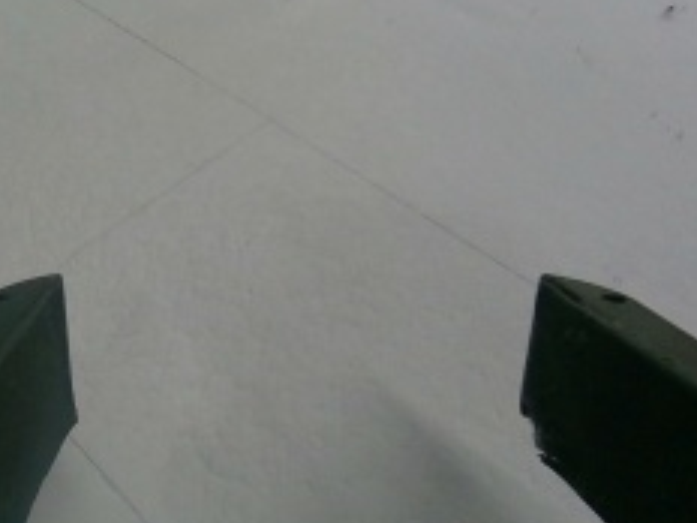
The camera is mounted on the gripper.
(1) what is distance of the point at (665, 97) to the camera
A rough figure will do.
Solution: approx. 201 mm
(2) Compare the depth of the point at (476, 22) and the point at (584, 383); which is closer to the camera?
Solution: the point at (584, 383)
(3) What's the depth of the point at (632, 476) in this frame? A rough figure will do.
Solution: approx. 81 mm
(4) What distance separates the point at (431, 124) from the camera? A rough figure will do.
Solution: approx. 184 mm
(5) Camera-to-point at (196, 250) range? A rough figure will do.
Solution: approx. 148 mm
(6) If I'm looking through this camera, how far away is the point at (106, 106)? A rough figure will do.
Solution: approx. 175 mm
